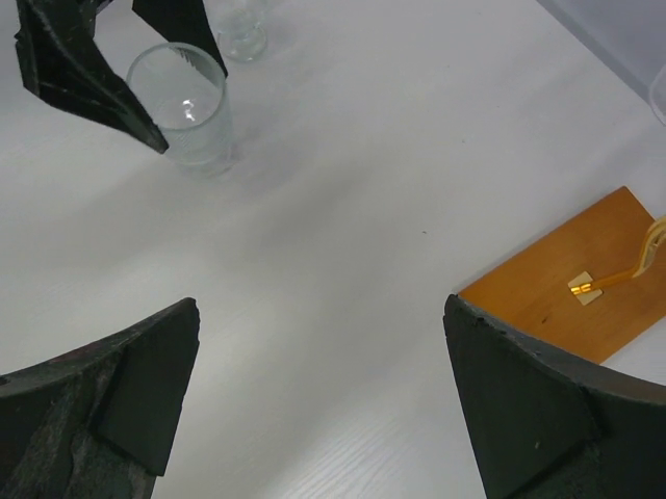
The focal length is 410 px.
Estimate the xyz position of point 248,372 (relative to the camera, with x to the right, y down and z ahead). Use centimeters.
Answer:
(-7.6, 10.8, 36.7)

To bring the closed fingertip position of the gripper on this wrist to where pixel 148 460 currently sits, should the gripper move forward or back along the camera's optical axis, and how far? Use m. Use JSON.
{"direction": "back", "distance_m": 0.043}

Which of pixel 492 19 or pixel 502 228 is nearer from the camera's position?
pixel 502 228

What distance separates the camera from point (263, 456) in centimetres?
35.0

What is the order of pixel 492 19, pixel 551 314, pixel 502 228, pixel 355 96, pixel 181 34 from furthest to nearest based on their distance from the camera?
pixel 492 19 → pixel 355 96 → pixel 502 228 → pixel 551 314 → pixel 181 34

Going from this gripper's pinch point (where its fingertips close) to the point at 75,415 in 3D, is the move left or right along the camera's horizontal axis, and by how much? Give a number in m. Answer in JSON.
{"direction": "left", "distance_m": 0.045}

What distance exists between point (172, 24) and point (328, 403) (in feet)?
1.07

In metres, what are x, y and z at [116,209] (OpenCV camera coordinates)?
(-0.216, -0.043, 0.403)

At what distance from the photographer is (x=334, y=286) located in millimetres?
391

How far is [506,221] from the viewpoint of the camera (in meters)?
0.41

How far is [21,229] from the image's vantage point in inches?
15.53

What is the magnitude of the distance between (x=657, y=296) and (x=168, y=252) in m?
0.47

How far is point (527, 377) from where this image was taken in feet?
0.29

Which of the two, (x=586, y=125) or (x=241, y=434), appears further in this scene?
(x=586, y=125)

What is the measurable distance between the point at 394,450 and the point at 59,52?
0.37 meters

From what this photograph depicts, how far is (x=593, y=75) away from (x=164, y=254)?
515 mm

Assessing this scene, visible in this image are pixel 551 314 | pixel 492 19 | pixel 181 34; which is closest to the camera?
pixel 181 34

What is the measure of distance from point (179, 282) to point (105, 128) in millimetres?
190

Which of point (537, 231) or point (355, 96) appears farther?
point (355, 96)

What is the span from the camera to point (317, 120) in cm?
43.8

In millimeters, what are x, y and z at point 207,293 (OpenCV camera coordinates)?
(-118, 39, 385)

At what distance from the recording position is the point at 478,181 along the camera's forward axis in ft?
1.40

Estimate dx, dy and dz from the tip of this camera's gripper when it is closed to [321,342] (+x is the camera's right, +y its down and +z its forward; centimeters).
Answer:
(-0.7, 6.3, 22.8)

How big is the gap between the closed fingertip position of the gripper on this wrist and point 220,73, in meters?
0.23

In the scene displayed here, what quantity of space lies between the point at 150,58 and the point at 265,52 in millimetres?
199

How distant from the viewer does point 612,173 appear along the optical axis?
1.426ft

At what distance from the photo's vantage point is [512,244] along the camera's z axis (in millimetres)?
409
